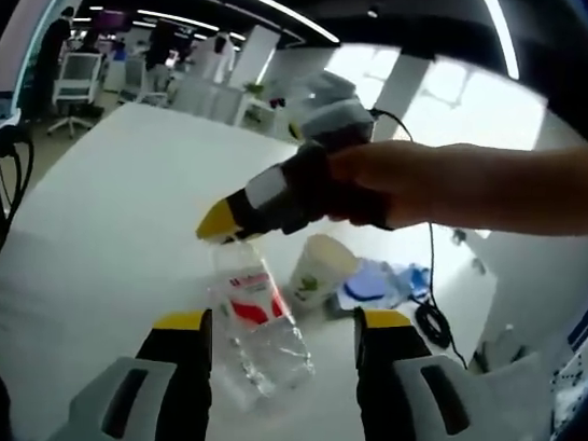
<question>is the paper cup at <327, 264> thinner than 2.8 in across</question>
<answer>yes</answer>
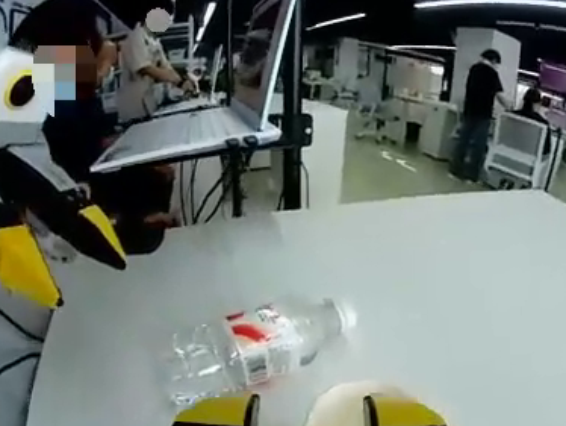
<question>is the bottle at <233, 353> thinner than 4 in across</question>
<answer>yes</answer>
